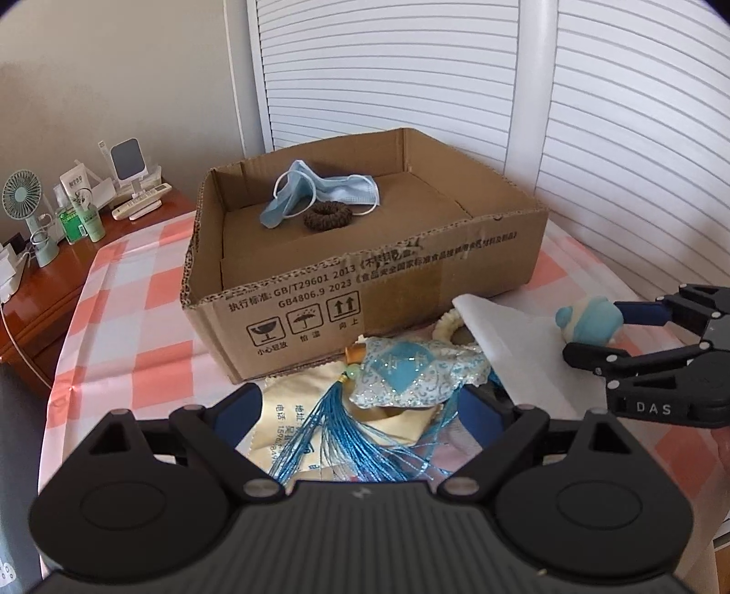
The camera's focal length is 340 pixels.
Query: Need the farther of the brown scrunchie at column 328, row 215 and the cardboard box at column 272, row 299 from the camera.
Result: The brown scrunchie.
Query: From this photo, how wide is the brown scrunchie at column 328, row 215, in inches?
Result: 1.8 inches.
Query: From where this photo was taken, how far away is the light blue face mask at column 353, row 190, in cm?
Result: 35.3 centimeters.
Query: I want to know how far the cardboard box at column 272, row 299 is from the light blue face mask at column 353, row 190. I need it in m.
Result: 0.216 meters.
